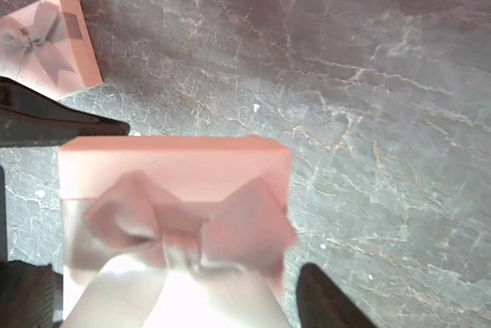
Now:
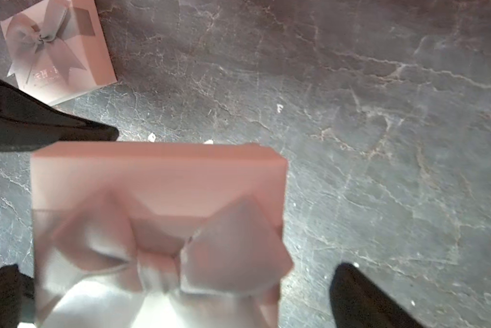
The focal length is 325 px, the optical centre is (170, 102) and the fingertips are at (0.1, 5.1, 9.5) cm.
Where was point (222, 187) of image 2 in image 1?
[233, 173]
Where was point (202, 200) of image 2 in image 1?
[217, 185]
